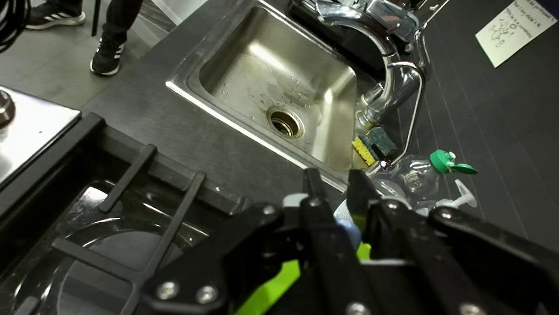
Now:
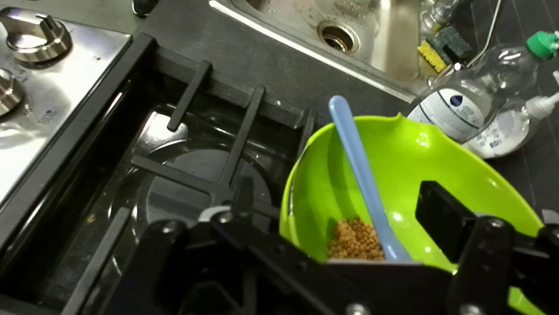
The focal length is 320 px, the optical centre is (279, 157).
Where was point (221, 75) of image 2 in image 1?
[165, 159]
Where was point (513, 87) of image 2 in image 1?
[420, 193]
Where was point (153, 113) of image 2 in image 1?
[89, 188]
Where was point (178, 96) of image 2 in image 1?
[119, 174]
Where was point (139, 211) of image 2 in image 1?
[49, 296]
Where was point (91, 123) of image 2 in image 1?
[17, 200]
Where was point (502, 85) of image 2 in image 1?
[412, 190]
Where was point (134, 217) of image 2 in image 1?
[44, 301]
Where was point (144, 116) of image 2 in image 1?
[78, 190]
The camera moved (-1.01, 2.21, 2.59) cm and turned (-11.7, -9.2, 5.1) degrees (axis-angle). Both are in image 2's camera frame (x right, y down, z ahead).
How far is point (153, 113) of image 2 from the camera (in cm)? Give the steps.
Same point in image 1: (89, 188)
Lens distortion: small
Without the rotation = (89, 188) rotated by (11.7, 9.2, -5.1) degrees = (154, 136)
Disparity in y = 136 − 113 = 23 px
Pixels from centre = 136 − 157 = -21 px
Depth = (focal length × move down − pixels from centre × move ahead) / disparity = (320 × 2.21 − (-21) × 2.59) / 23 = (707.2 − (-54.39)) / 23 = 761.59 / 23 = 33.1 cm
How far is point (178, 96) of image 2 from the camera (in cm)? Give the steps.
Same point in image 1: (119, 174)
Lens distortion: small
Without the rotation = (119, 174) rotated by (11.7, 9.2, -5.1) degrees = (177, 120)
Disparity in y = 120 − 96 = 24 px
Pixels from centre = 120 − 157 = -37 px
Depth = (focal length × move down − pixels from centre × move ahead) / disparity = (320 × 2.21 − (-37) × 2.59) / 24 = (707.2 − (-95.83)) / 24 = 803.03 / 24 = 33.5 cm
